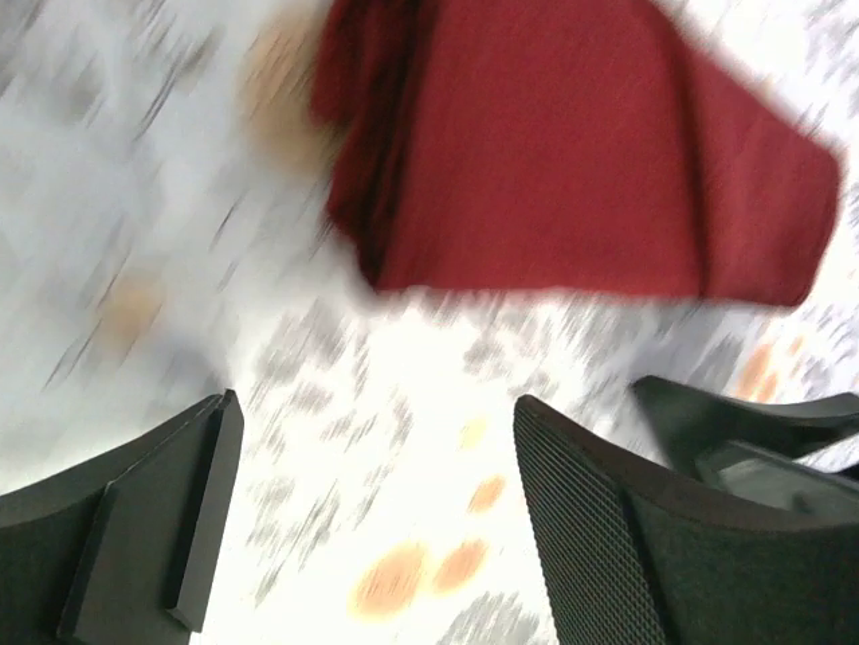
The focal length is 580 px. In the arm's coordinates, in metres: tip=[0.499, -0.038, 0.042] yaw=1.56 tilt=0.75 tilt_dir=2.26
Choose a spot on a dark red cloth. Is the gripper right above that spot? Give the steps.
Dark red cloth: at (565, 160)
Where the gripper would land: (321, 363)
Offset right in the image ≈ 0.062 m
Offset up in the image ≈ 0.056 m
Image right, in the arm's axes = (cos(yaw), sin(yaw)) = (cos(1.56), sin(1.56)) = (0.011, 1.000)
Image up, in the arm's axes = (-sin(yaw), cos(yaw)) = (-1.000, 0.011)
Move = offset right × image right + offset up × image up = 0.062 × (0.011, 1.000) + 0.056 × (-1.000, 0.011) = (-0.055, 0.063) m
Target = tip + move = (0.499, -0.038) + (-0.055, 0.063) = (0.444, 0.025) m
Distance to move = √((-0.055)² + 0.063²) = 0.084 m
Lined up (within 0.02 m)? 0.084 ≥ 0.02, so no
